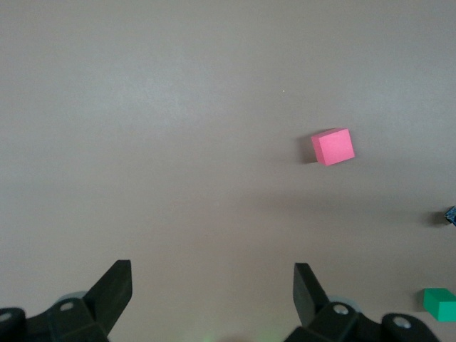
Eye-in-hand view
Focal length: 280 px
**Would the red foam cube at <333, 146> sit on the left once the photo is rotated through 180 degrees?**
Yes

**Suppose the red foam cube at <333, 146> is dragged straight away from the green cube at <439, 302>. Which way does it move in the camera's view, left or right?**
Left

